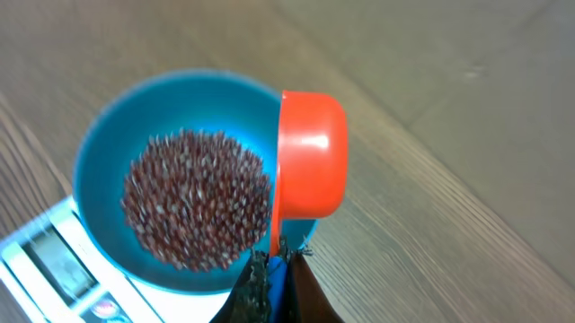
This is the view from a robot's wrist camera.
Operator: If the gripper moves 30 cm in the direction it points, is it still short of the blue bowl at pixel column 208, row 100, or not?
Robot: no
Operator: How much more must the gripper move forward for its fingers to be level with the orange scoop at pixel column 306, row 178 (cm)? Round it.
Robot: 3 cm
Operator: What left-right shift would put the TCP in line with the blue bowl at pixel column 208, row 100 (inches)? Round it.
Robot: 3 in left
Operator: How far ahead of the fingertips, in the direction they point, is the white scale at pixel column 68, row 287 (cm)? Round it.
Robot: 9 cm
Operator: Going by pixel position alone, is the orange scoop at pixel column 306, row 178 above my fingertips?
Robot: yes
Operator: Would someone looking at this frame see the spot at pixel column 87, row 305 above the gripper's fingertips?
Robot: no
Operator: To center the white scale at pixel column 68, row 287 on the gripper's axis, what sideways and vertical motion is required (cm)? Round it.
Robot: 17 cm left; 11 cm down
